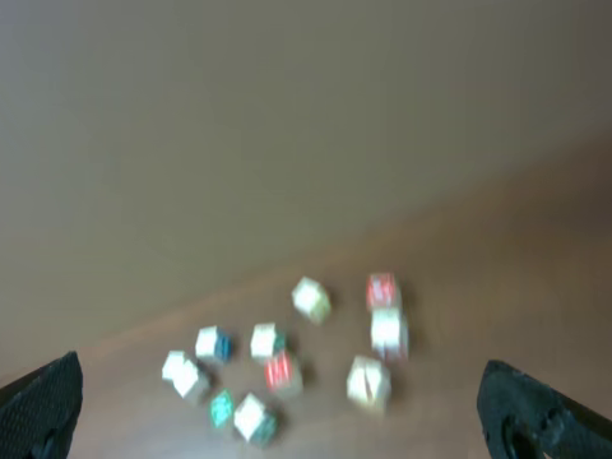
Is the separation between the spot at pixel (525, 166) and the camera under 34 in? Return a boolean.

true

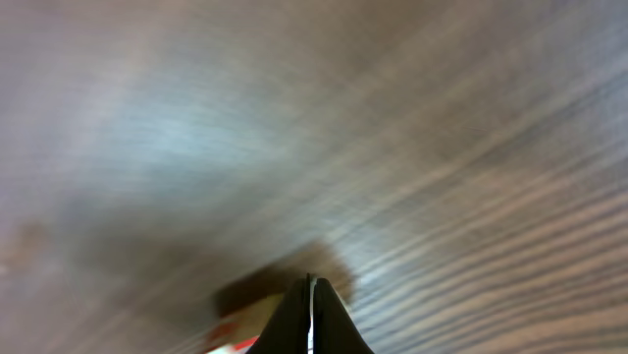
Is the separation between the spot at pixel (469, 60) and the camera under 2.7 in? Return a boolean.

false

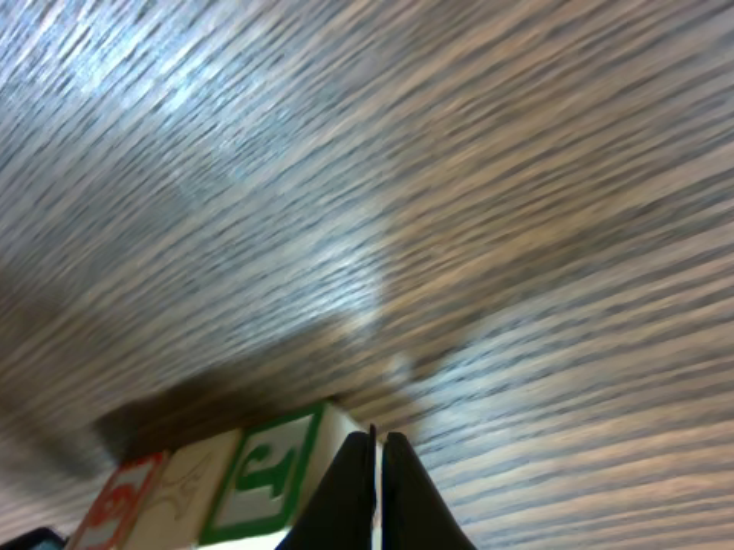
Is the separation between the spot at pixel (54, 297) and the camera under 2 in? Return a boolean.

false

